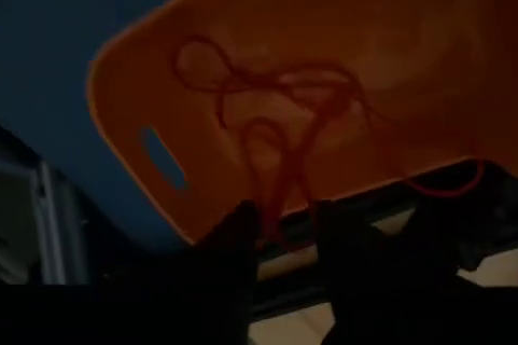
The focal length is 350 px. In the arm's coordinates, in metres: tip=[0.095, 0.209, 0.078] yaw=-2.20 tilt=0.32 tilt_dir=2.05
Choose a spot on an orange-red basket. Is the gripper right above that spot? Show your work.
Orange-red basket: at (361, 74)
Spot straight below the gripper: (300, 100)
Offset right in the picture ≈ 0.026 m
Offset up in the picture ≈ 0.014 m
Picture right, in the arm's axes = (cos(yaw), sin(yaw)) = (cos(-2.20), sin(-2.20)) = (-0.589, -0.808)
Picture up, in the arm's axes = (-sin(yaw), cos(yaw)) = (0.808, -0.589)
Move = offset right * picture right + offset up * picture up = 0.026 * (-0.589, -0.808) + 0.014 * (0.808, -0.589) = (-0.004, -0.029) m
Goal = tip + move = (0.095, 0.209) + (-0.004, -0.029) = (0.091, 0.180) m
Length of the move = sqrt((-0.004)^2 + (-0.029)^2) = 0.029 m
Lined up (within 0.02 m)? 0.029 >= 0.02, so no
